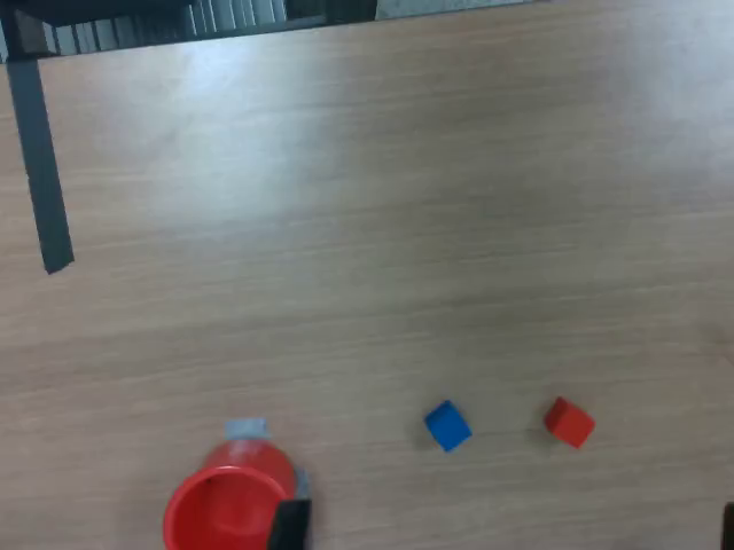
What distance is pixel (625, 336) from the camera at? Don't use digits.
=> twenty-two inches
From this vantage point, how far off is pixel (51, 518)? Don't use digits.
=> twenty-two inches
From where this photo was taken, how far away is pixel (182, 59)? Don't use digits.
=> twenty inches
